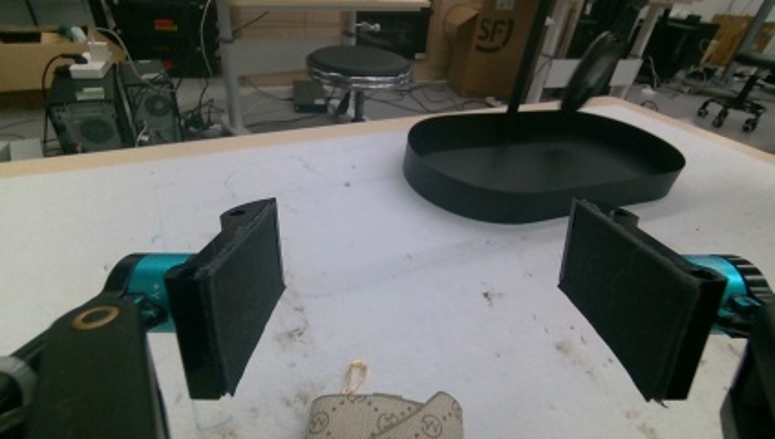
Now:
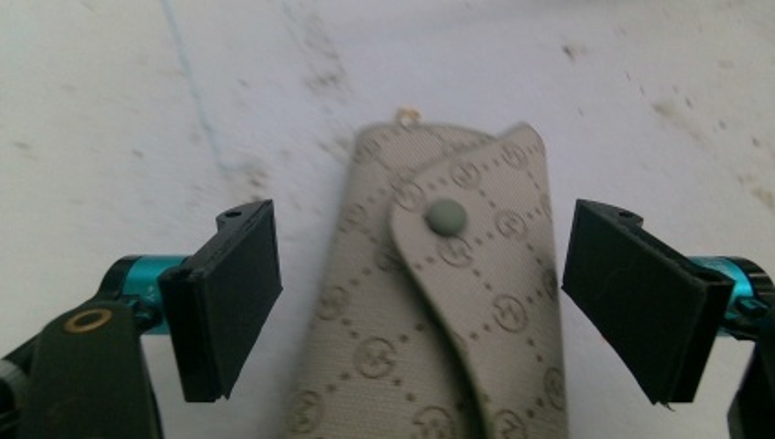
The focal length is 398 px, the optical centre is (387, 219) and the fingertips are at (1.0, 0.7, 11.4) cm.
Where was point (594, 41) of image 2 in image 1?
[507, 285]
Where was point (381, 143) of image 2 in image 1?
[329, 413]
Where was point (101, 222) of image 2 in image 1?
out of view
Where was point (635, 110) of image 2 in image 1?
[541, 350]
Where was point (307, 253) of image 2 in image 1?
out of view
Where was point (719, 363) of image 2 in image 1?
out of view
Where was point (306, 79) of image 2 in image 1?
[277, 334]
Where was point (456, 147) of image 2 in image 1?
[387, 418]
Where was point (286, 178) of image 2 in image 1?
[252, 436]
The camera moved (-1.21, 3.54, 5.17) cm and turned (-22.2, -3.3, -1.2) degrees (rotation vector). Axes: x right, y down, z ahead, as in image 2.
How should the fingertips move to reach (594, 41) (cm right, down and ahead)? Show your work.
Match in image 1: (507, 285)
Lens distortion: small
Corrected for the turn = (507, 285) rotated by (22.2, 3.3, 1.2) degrees = (534, 131)
Parallax in y = 131 - 41 = 90 px
Pixels from centre = 131 - 219 = -88 px
Depth = (focal length × move down - pixels from centre × move ahead) / parallax = (398 × 3.54 - (-88) × 5.17) / 90 = (1408.92 - (-454.96)) / 90 = 1863.88 / 90 = 20.7 cm
Right of the camera ≈ 10.9 cm
Down from the camera ≈ -9.4 cm
Offset = (right, down, depth) - fingertips = (10.9, -9.4, 20.7) - (1.0, 0.7, 11.4) = (9.9, -10.1, 9.3) cm
Between the fingers? no
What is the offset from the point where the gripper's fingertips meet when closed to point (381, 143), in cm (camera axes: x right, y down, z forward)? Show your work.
Match in image 1: (329, 413)
Lens distortion: small
Corrected for the turn = (329, 413) rotated by (22.2, 3.3, 1.2) degrees = (355, 244)
Parallax in y = 244 - 143 = 101 px
Pixels from centre = 244 - 219 = 25 px
Depth = (focal length × move down - pixels from centre × move ahead) / parallax = (398 × 3.54 - 25 × 5.17) / 101 = (1408.92 - 129.25) / 101 = 1279.67 / 101 = 12.7 cm
Right of the camera = (x - centre x) × depth / focal length = (381 - 387) × 12.7 / 398 = -0.2 cm
Down from the camera = (y - centre y) × depth / focal length = (143 - 219) × 12.7 / 398 = -2.4 cm
Offset = (right, down, depth) - fingertips = (-0.2, -2.4, 12.7) - (1.0, 0.7, 11.4) = (-1.2, -3.1, 1.3) cm
Between the fingers? no
